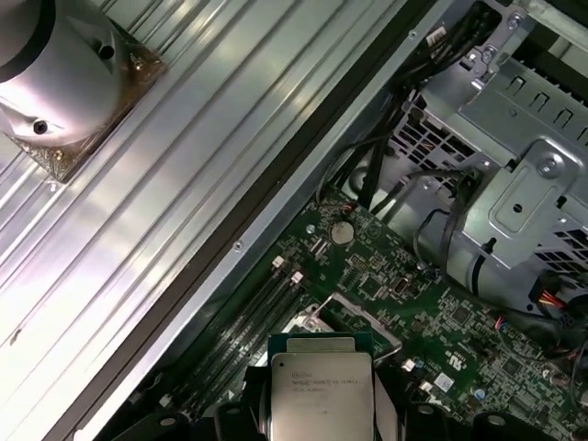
Input: Give me the range from the camera to the cpu seen at <320, 391>.
1: 2.9 inches
2: 10.6 inches
3: 5.5 inches
Output: 3
Input: which one is more distant the spot at pixel <401, 337> or the spot at pixel <239, 406>
1: the spot at pixel <401, 337>
2: the spot at pixel <239, 406>
Output: 1
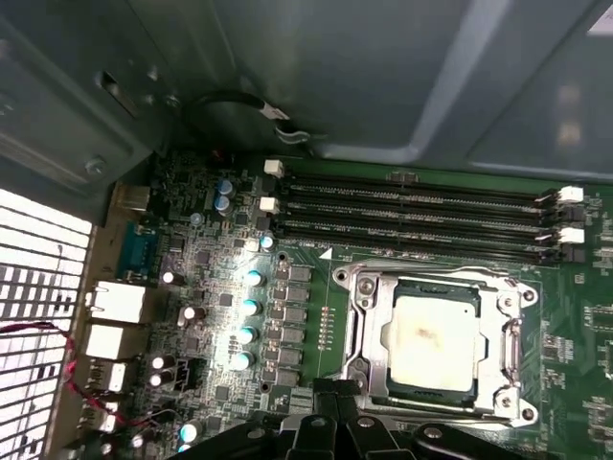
Input: Give me the range from the camera to the cpu cover seen at <503, 331>.
1: 2.4 inches
2: 7.1 inches
3: 5.0 inches
4: 3.4 inches
Output: 2
Input: which one is more distant the spot at pixel <45, 260> or the spot at pixel <450, 321>
1: the spot at pixel <45, 260>
2: the spot at pixel <450, 321>
Output: 2
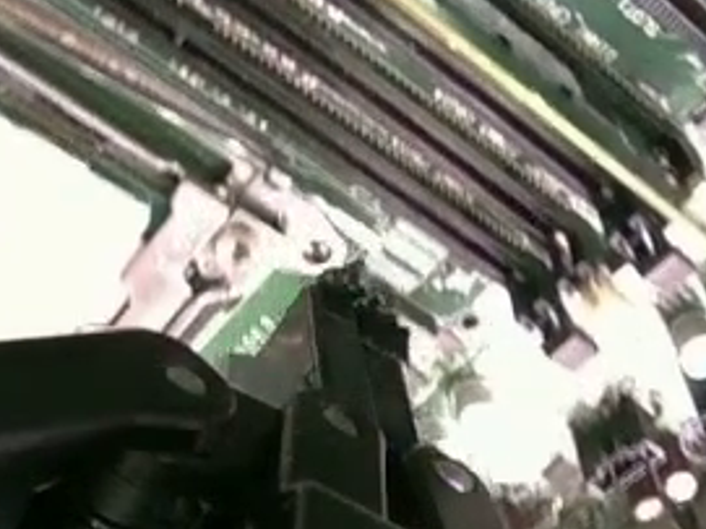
Input: Give me the range from the camera to the spot at pixel <347, 79>.
1: 25.2 inches
2: 12.7 inches
3: 3.2 inches
4: 6.4 inches
Output: 4
Input: which one is more distant the spot at pixel <329, 178> or the spot at pixel <162, 501>
1: the spot at pixel <162, 501>
2: the spot at pixel <329, 178>
Output: 2
